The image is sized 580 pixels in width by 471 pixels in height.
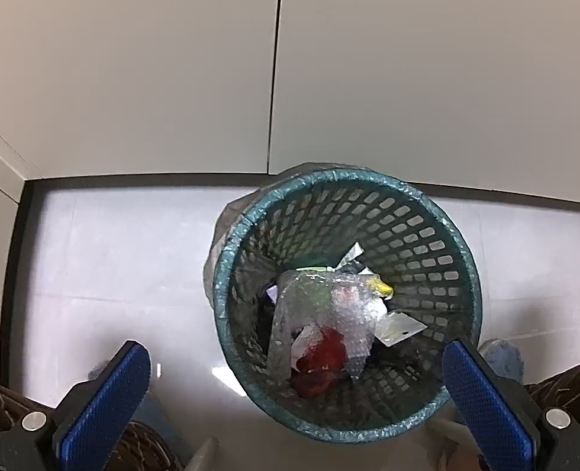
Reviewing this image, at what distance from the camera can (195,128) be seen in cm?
42.3

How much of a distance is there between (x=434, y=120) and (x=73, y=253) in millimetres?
623

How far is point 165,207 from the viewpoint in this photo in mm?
626

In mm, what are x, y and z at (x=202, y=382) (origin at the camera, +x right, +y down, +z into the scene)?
(-142, 236, 544)

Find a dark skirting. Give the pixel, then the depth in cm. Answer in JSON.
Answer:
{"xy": [13, 302], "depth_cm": 54.5}

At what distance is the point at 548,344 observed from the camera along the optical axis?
1.974 feet

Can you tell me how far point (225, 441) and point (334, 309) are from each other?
0.937 ft

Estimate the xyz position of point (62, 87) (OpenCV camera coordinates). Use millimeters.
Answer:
(-248, -163, 319)

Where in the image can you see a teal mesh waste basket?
[440, 236]

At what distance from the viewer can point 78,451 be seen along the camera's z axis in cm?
6.3

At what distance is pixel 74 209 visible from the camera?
2.005 feet

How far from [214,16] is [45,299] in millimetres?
568

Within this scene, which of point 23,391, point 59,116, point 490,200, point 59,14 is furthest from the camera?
point 490,200

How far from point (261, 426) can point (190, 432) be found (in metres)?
0.118

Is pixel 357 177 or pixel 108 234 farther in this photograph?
pixel 108 234

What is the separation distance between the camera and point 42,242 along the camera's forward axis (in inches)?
23.09

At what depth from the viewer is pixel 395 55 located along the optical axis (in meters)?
0.301

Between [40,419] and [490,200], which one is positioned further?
[490,200]

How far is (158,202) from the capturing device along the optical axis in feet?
2.057
